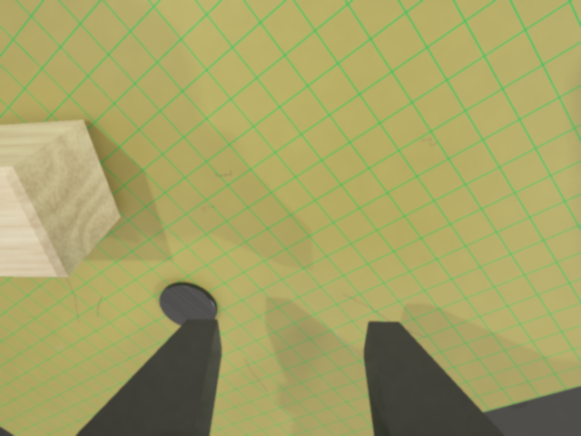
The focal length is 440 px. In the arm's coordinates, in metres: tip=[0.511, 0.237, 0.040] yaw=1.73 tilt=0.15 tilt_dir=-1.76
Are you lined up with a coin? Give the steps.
Coin: at (187, 302)
Where the gripper would land: (303, 280)
Gap right in the picture ≈ -0.035 m
Gap up in the picture ≈ -0.013 m
Picture right, in the arm's axes = (cos(yaw), sin(yaw)) = (cos(1.73), sin(1.73)) = (-0.159, 0.987)
Picture up, in the arm's axes = (-sin(yaw), cos(yaw)) = (-0.987, -0.159)
Move = gap right * picture right + gap up * picture up = -0.035 * (-0.159, 0.987) + (-0.013) * (-0.987, -0.159) = (0.018, -0.032) m
Goal = tip + move = (0.511, 0.237) + (0.018, -0.032) = (0.529, 0.205) m
Distance to move = sqrt(0.018^2 + (-0.032)^2) = 0.037 m
Lined up (within 0.02 m)? 0.037 >= 0.02, so no
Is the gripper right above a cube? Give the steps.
Cube: at (50, 198)
Where the gripper would land: (303, 280)
Gap right in the picture ≈ -0.053 m
Gap up in the picture ≈ 0.035 m
Picture right, in the arm's axes = (cos(yaw), sin(yaw)) = (cos(1.73), sin(1.73)) = (-0.159, 0.987)
Picture up, in the arm's axes = (-sin(yaw), cos(yaw)) = (-0.987, -0.159)
Move = gap right * picture right + gap up * picture up = -0.053 * (-0.159, 0.987) + 0.035 * (-0.987, -0.159) = (-0.026, -0.058) m
Goal = tip + move = (0.511, 0.237) + (-0.026, -0.058) = (0.485, 0.179) m
Distance to move = sqrt((-0.026)^2 + (-0.058)^2) = 0.064 m
Lined up (within 0.02 m)? 0.064 >= 0.02, so no
